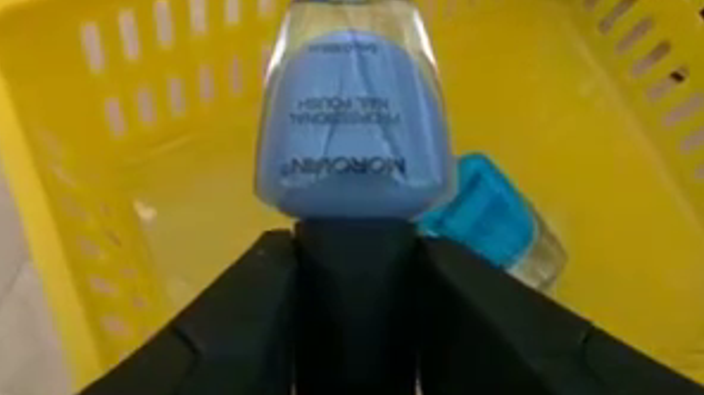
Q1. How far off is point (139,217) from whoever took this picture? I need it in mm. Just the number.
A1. 166

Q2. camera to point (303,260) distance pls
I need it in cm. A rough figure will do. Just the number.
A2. 10

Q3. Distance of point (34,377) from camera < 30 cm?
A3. Yes.

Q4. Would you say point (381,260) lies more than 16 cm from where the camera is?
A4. No.

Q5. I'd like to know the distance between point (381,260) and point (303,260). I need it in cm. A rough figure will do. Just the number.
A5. 1

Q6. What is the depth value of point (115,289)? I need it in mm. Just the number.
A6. 127

